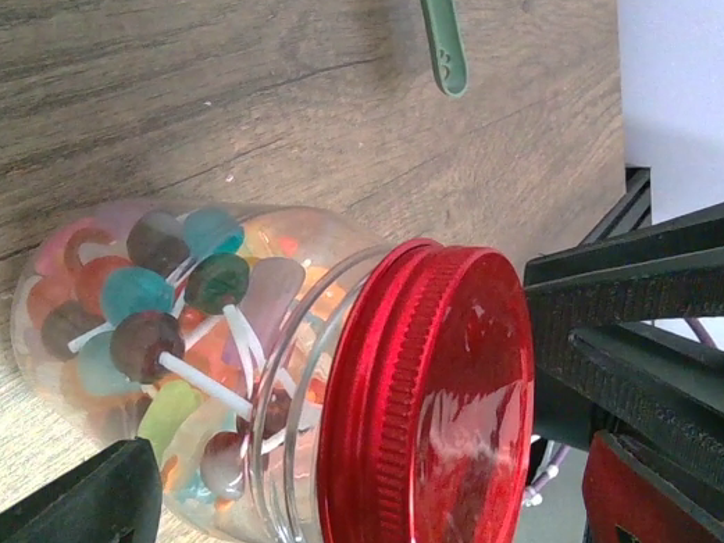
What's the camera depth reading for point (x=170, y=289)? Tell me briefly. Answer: It's about 11.2 centimetres away.
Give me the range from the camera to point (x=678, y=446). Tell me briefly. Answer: The depth is 11.2 centimetres.
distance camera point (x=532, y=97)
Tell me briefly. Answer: It's 37.0 centimetres away.
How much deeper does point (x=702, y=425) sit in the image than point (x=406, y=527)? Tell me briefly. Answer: 4.1 centimetres, approximately.
